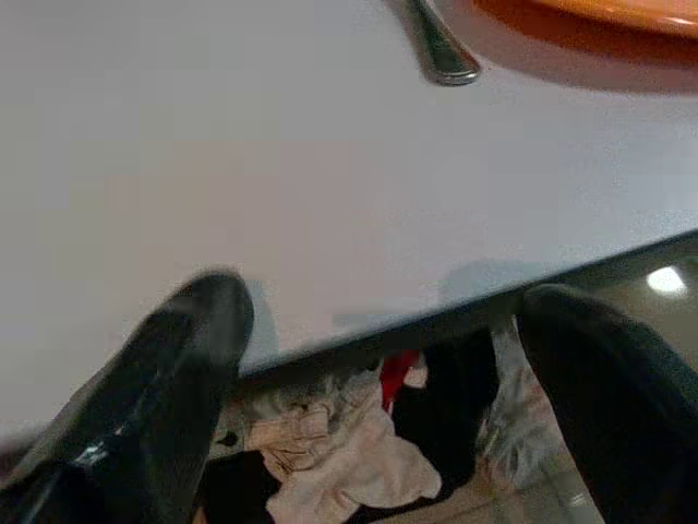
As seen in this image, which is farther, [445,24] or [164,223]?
[445,24]

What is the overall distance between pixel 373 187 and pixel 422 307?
0.128ft

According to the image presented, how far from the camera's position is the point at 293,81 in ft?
0.483

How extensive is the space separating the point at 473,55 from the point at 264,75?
0.248 ft

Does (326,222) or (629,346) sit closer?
(629,346)

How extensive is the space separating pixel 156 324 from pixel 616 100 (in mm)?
159

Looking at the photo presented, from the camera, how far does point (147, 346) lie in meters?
0.067

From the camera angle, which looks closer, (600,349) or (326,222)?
(600,349)

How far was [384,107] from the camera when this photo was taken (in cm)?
14.5

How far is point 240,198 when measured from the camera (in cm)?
12.6

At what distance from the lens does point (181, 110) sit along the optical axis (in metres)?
0.139

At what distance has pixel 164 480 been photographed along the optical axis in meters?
0.063

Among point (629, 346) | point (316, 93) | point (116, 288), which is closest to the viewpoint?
point (629, 346)

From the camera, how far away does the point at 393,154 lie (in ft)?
0.445

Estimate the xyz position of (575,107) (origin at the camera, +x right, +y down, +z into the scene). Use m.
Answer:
(0.075, -0.052, 0.148)

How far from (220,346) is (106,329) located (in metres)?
0.039

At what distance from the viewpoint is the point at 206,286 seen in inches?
3.50

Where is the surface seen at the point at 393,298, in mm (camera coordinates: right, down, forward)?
(10, 10, 114)

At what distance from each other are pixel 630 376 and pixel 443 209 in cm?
7.2

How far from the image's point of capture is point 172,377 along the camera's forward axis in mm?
64

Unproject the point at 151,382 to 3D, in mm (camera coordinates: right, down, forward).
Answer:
(-28, 17, 61)

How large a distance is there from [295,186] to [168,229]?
3.7 cm

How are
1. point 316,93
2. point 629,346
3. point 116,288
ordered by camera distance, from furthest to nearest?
point 316,93, point 116,288, point 629,346
